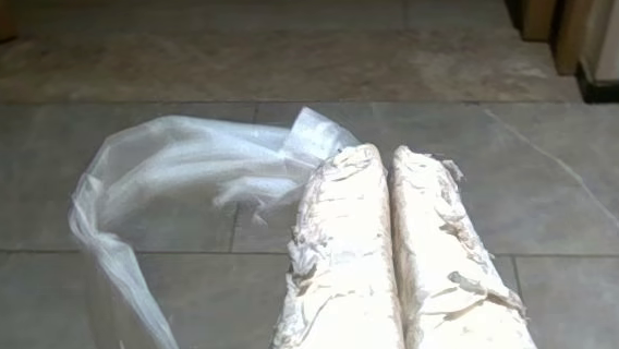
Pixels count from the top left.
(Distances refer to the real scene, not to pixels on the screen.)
(1) How far is it from the point at column 24, row 40 over to the point at column 453, row 17? Round it. Write numbers in words.
Solution: Ninety centimetres
(2) What's the camera's distance to the point at column 420, row 104? Round it. Write numbers in words.
Solution: One hundred twenty-seven centimetres
(3) please estimate depth for the point at column 529, row 262
Round it. Write numbers in words.
Solution: Ninety-eight centimetres
(4) Which of these two is further from the camera: the point at column 83, row 56, the point at column 170, row 271?
Solution: The point at column 83, row 56
(5) What's the z-distance of the point at column 216, row 229 from the camera? Round it. Write numbers in words.
Solution: One hundred six centimetres
(6) the depth at the point at column 24, row 40? Round it. Write numbers in words.
Solution: One hundred fifty centimetres
(7) Has the point at column 453, row 17 got more than 80 centimetres of space between it and the camera? (Y/N)
Solution: Y
